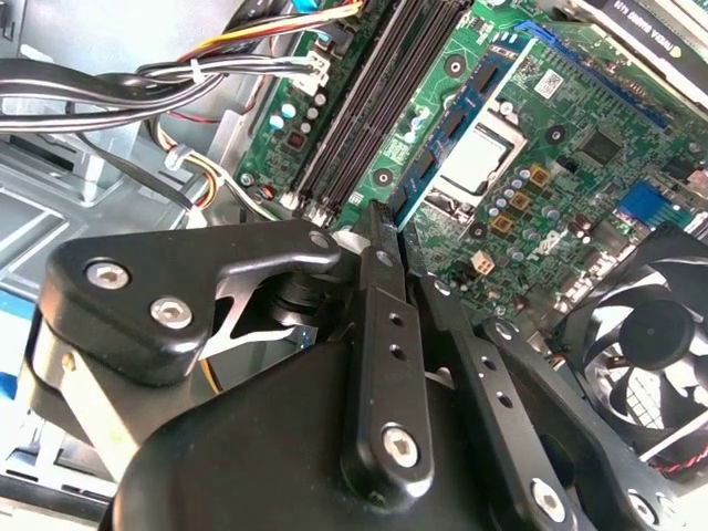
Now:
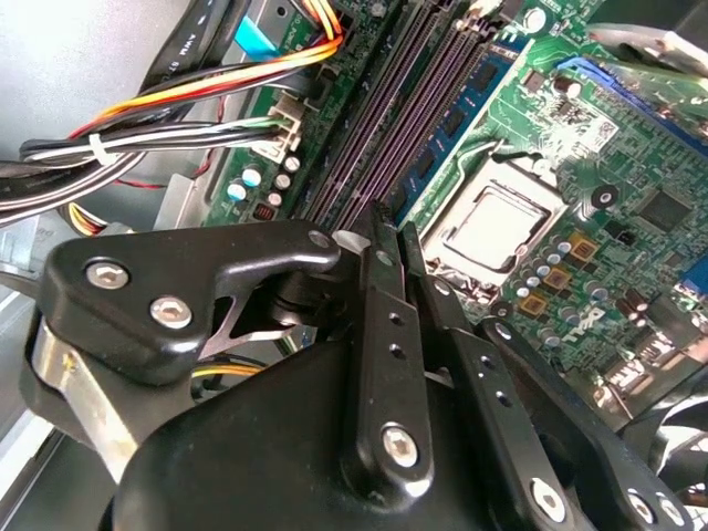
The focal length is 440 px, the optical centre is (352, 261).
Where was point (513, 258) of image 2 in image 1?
[486, 183]
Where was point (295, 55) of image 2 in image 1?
[330, 10]
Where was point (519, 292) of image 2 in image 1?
[491, 212]
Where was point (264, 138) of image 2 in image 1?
[304, 73]
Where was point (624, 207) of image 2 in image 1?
[571, 144]
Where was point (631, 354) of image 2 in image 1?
[582, 272]
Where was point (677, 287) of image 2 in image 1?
[615, 212]
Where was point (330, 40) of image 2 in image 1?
[354, 2]
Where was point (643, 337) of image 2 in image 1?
[590, 256]
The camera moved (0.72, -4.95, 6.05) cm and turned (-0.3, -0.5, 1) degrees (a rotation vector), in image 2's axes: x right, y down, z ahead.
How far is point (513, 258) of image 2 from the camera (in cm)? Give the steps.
In image 1: (486, 183)
Lens distortion: small
Without the rotation = (486, 183) rotated by (0.3, 0.5, -1) degrees = (489, 178)
Shift in y = 178 - 258 = -80 px
Pixels from centre = 178 - 261 = -83 px
Depth = (focal length * move down - pixels from centre * move ahead) / shift = (440 * (-4.95) - (-83) * 6.05) / (-80) = (-2178 - (-502.15)) / (-80) = -1675.85 / (-80) = 20.9 cm
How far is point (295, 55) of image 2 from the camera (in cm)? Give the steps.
In image 1: (330, 10)
Lens distortion: small
Without the rotation = (330, 10) rotated by (0.3, 0.5, -1) degrees = (329, 7)
Shift in y = 7 - 55 = -48 px
Pixels from centre = 7 - 261 = -254 px
Depth = (focal length * move down - pixels from centre * move ahead) / shift = (440 * (-4.95) - (-254) * 6.05) / (-48) = (-2178 - (-1536.7)) / (-48) = -641.3 / (-48) = 13.4 cm
